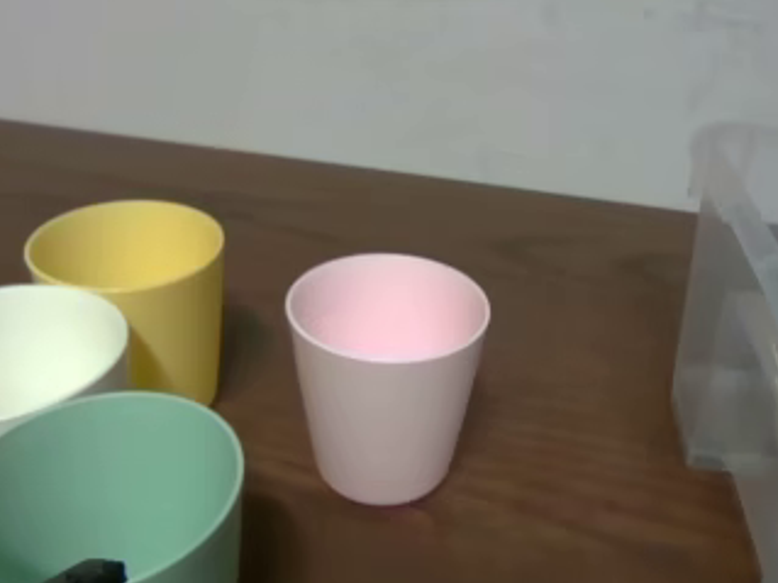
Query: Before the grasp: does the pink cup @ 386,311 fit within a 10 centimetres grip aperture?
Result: Yes.
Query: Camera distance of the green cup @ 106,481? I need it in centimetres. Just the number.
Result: 25
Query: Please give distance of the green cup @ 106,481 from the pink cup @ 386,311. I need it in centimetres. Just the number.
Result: 13
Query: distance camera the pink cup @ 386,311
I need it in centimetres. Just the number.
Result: 34
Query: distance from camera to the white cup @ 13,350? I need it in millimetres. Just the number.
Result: 291
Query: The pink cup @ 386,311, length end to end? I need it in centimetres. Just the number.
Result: 10
